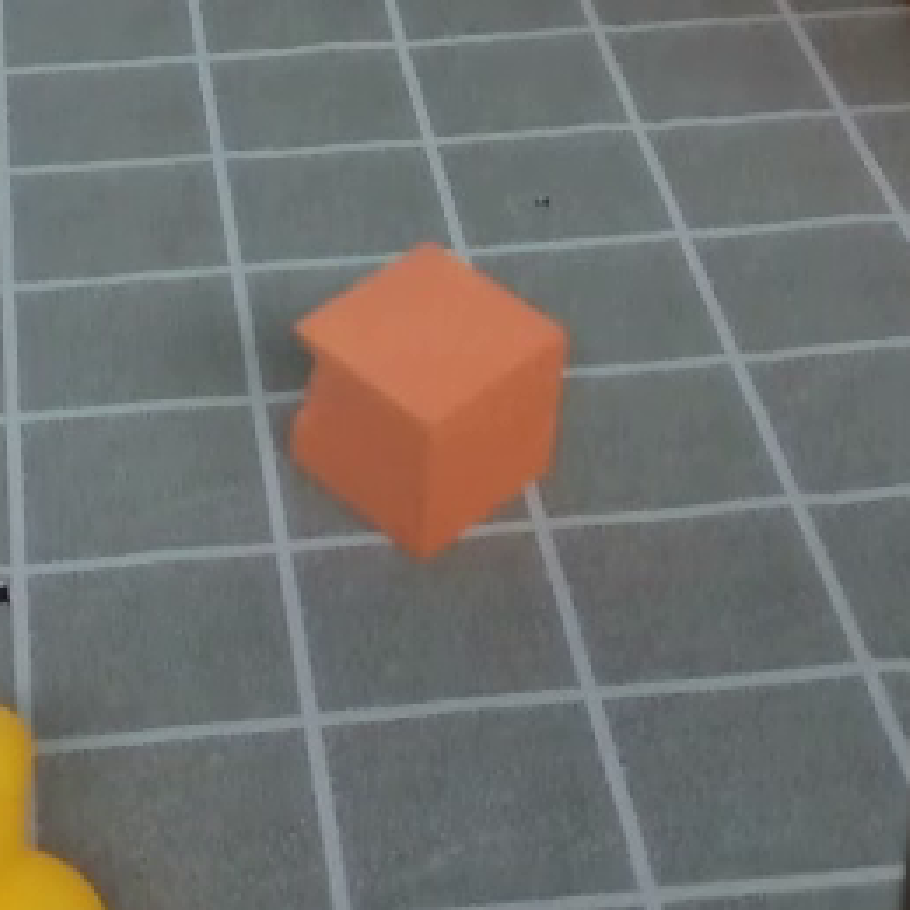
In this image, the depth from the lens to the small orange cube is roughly 15.0 inches.
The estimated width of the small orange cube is 2.2 inches.
